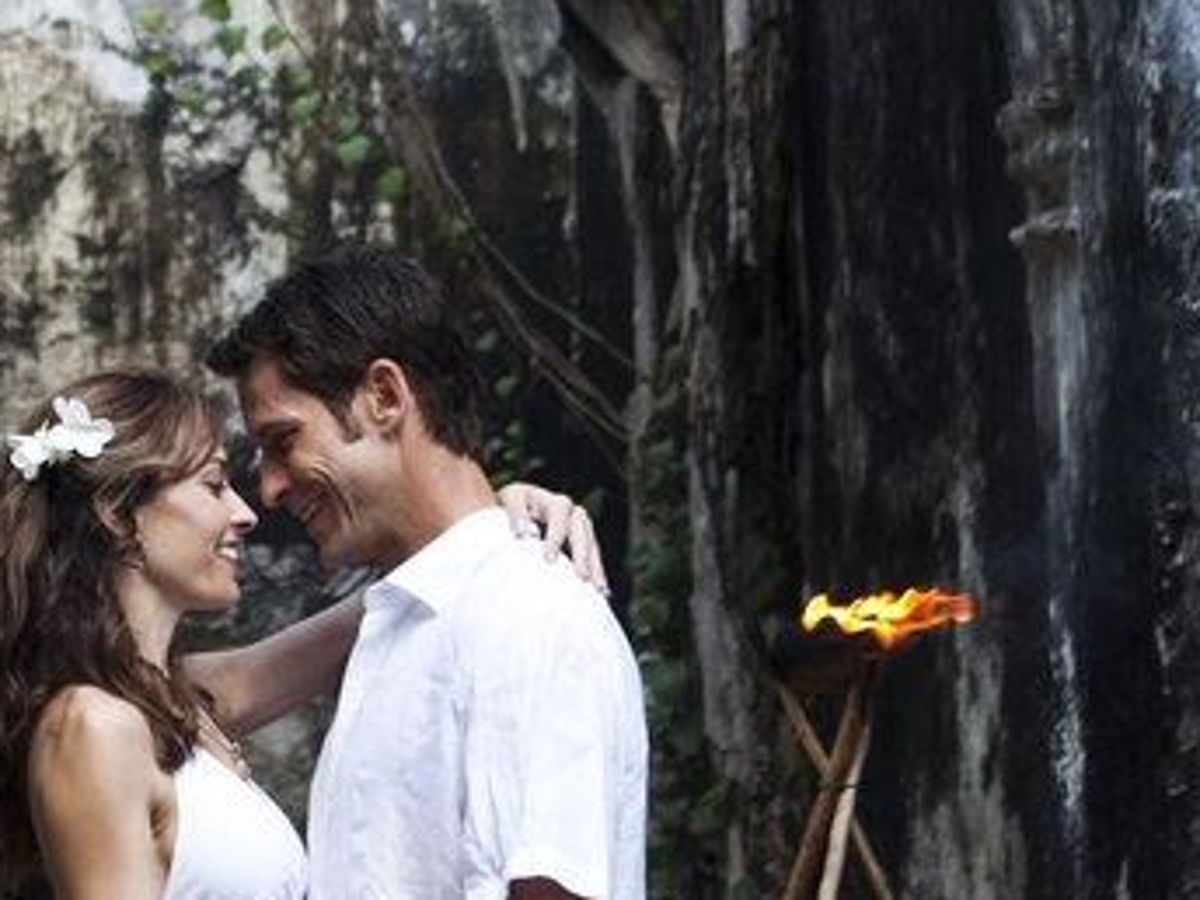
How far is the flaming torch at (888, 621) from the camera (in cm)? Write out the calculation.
Endpoints: (798, 627), (975, 614)
Physical size ≈ 22.7 cm
Size in the image = sqrt((975 - 798)^2 + (627 - 614)^2) = 177 px
Focal length ≈ 4750 px
Distance from the camera = focal length * physical size / size in the image = 4750 * 22.7 / 177 = 609.2 cm
